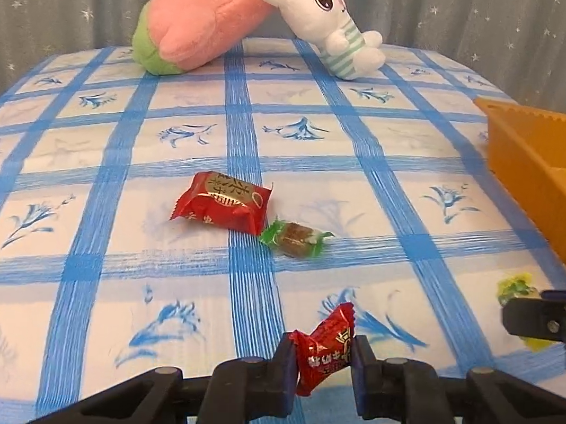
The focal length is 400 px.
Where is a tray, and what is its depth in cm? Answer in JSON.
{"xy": [539, 161], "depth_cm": 28.4}
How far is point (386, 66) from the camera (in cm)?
59.4
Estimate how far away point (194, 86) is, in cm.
44.7
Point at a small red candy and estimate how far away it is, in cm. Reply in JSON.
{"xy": [325, 357], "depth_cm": 14.0}
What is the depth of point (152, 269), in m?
0.236
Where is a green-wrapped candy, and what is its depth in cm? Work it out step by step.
Location: (295, 238)
Edge pixels: (263, 231), (322, 247)
Apparent size = sqrt((322 - 263)^2 + (247 - 231)^2) = 61 px
Physical size ≈ 4.0 cm
Depth = focal length * physical size / apparent size = 400 * 4.0 / 61 = 26.2 cm
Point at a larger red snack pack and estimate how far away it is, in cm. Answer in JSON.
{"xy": [221, 201], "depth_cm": 25.6}
